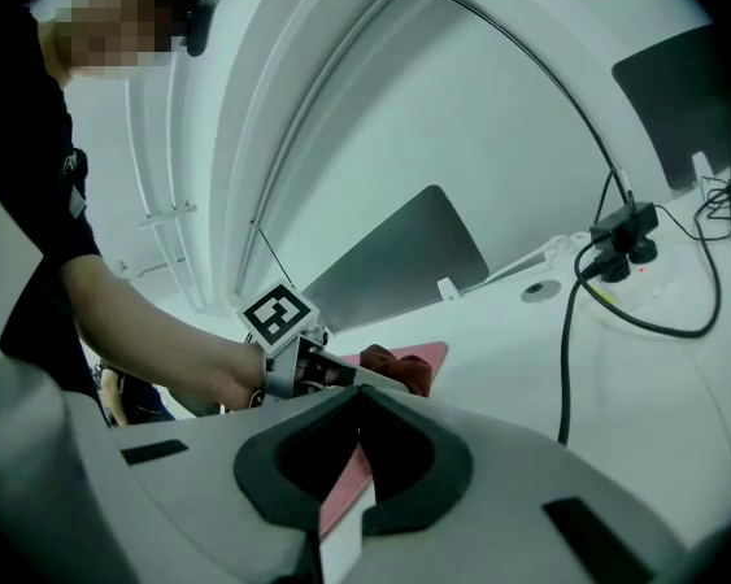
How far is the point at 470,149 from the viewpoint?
47.0 centimetres

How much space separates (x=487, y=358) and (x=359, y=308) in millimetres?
496

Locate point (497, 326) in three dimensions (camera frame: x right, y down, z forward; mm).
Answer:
(196, 52, 259)

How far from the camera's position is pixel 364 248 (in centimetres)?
54.4

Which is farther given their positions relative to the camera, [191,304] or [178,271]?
[191,304]

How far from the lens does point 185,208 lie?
1004mm

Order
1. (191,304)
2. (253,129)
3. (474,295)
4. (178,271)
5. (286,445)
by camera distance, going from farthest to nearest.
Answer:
(191,304) → (178,271) → (253,129) → (474,295) → (286,445)

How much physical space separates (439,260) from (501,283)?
0.475ft

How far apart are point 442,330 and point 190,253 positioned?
7.286ft

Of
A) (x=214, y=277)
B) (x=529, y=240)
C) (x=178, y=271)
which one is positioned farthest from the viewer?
(x=214, y=277)

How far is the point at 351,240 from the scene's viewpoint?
919 mm

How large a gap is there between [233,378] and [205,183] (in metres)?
1.54

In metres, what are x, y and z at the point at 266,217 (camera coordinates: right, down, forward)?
(-0.723, -0.546, 1.294)

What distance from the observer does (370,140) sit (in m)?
0.63

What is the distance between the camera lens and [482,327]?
28.4 centimetres

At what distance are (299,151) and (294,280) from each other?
891mm

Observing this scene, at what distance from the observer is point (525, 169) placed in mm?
409

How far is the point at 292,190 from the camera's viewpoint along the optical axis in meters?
1.00

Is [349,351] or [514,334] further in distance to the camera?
[349,351]

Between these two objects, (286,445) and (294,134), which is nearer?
(286,445)

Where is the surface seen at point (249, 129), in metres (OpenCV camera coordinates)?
(-0.565, -0.798, 0.707)

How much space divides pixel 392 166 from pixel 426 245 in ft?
1.33

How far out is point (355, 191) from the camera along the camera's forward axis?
77.9 cm
